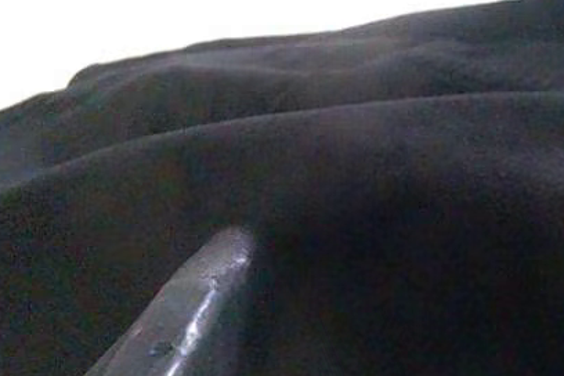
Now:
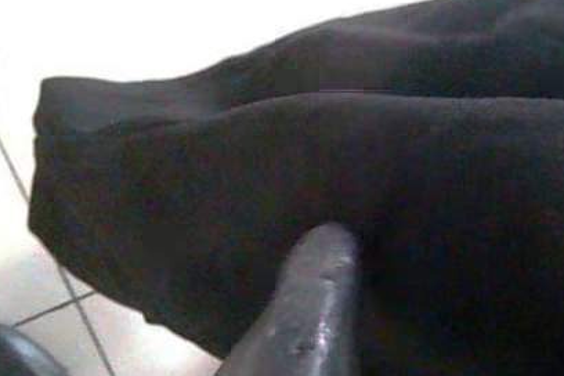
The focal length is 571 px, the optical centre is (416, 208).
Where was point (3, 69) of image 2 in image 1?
out of view
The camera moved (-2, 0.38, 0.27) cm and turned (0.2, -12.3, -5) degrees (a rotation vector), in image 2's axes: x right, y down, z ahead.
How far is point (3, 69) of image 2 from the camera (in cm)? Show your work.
Match in image 1: out of view, so can't triangulate
Estimated depth ≈ 53.3 cm
